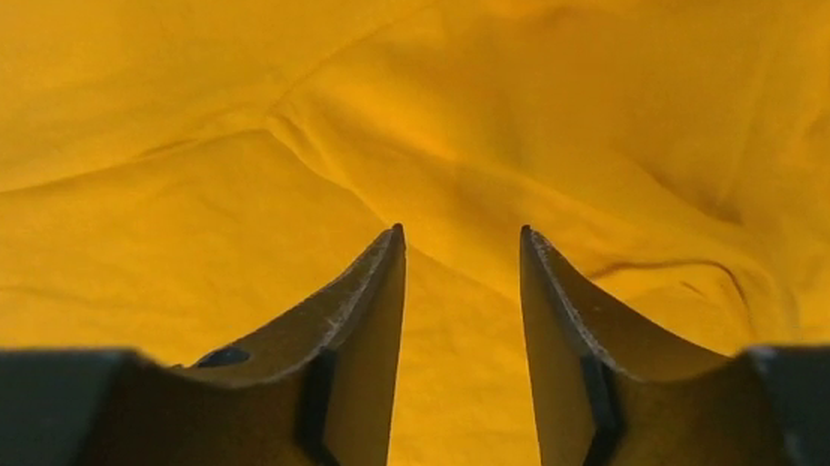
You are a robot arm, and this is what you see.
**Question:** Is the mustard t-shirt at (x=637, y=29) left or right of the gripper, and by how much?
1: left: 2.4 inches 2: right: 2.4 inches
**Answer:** 2

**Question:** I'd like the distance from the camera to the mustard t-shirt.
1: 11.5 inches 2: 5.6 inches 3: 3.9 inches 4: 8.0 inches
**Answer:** 4

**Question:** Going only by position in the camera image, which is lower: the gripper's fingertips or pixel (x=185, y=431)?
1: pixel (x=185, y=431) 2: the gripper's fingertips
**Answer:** 1

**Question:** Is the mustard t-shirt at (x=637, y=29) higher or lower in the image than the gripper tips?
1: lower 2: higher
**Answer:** 2

